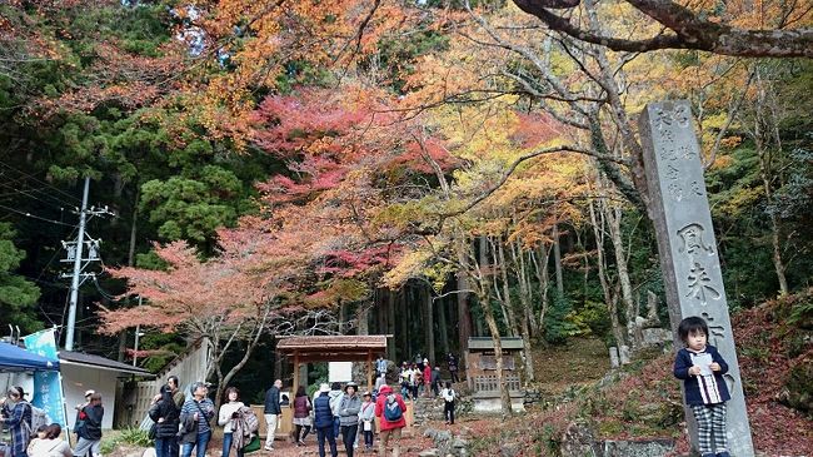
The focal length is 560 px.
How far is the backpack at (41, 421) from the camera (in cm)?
794.1
